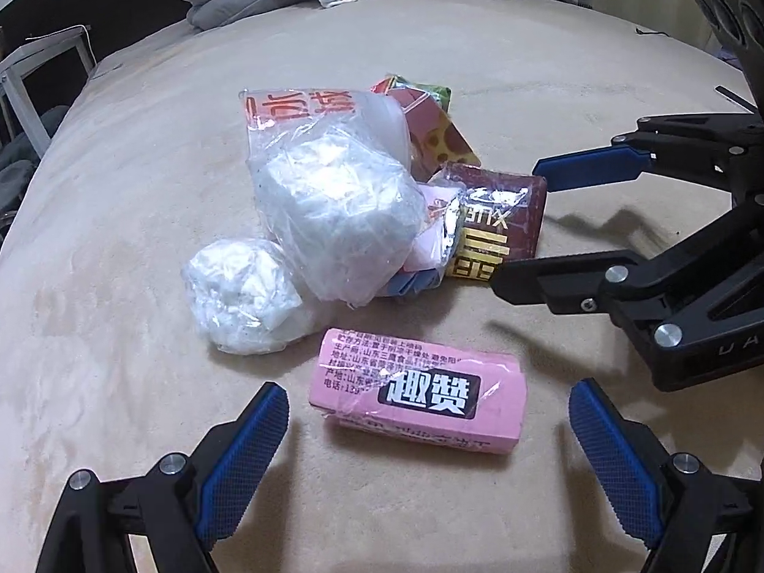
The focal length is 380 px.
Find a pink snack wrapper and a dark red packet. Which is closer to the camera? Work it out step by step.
Pink snack wrapper: pixel (423, 391), depth ≈ 10.5 cm
Dark red packet: pixel (505, 206), depth ≈ 16.6 cm
Compare the depths: 10.5 < 16.6
Closer: pink snack wrapper
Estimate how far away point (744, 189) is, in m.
0.110
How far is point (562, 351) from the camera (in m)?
0.148
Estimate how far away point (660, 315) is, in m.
0.088
